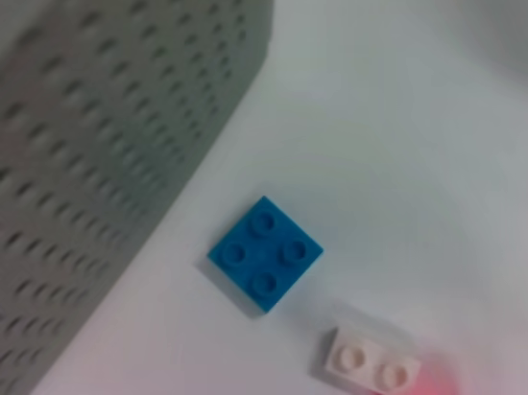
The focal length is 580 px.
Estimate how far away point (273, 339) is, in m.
0.218
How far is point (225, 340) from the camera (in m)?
0.217
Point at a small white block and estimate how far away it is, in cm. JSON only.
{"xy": [372, 365], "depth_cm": 20.8}
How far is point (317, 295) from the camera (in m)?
0.222
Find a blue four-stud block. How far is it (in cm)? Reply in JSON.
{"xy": [264, 251], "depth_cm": 21.6}
